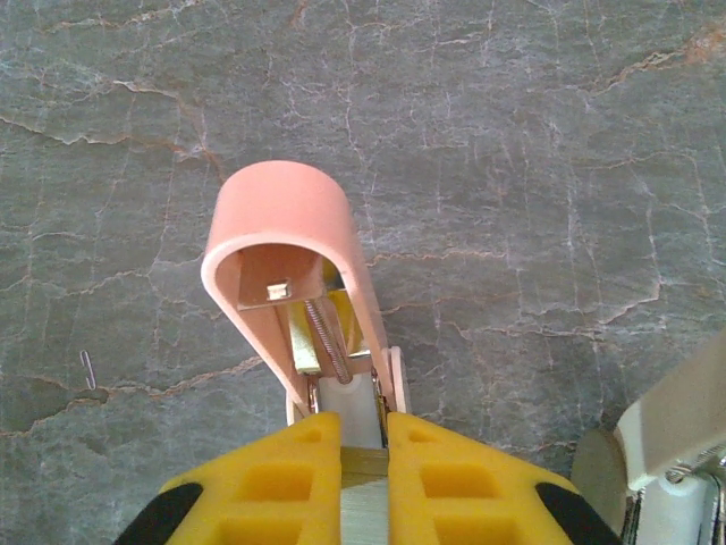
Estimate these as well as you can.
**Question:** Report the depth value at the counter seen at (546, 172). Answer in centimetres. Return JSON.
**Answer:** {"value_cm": 12.7}

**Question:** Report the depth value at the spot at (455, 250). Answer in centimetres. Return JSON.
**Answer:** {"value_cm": 12.7}

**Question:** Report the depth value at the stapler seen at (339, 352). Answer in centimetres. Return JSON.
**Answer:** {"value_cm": 9.5}

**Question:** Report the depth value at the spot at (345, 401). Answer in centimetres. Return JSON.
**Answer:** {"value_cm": 10.3}

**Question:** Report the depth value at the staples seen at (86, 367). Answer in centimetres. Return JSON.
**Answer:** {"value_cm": 13.3}

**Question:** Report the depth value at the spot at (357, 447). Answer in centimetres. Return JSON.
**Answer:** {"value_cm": 9.7}

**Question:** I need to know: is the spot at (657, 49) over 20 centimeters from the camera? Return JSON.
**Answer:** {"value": false}

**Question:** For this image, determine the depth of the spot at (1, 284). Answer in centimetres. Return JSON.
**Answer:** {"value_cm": 14.1}

